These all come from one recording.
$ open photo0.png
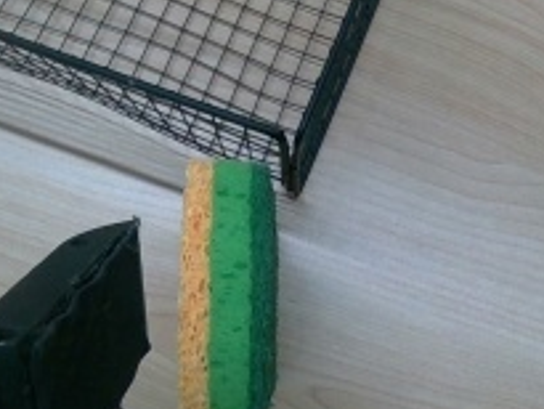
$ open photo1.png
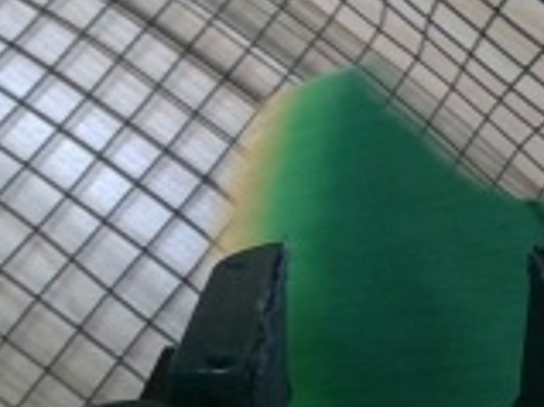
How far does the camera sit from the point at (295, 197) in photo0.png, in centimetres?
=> 27.1
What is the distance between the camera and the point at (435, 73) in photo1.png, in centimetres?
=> 21.1
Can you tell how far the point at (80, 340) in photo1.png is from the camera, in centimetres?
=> 19.3
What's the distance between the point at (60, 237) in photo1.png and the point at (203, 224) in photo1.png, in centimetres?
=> 3.7
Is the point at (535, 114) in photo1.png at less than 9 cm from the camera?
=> No.
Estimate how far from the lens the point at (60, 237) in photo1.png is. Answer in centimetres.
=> 20.0
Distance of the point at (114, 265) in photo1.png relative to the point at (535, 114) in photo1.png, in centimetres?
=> 12.6
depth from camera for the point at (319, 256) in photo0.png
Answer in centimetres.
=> 26.4
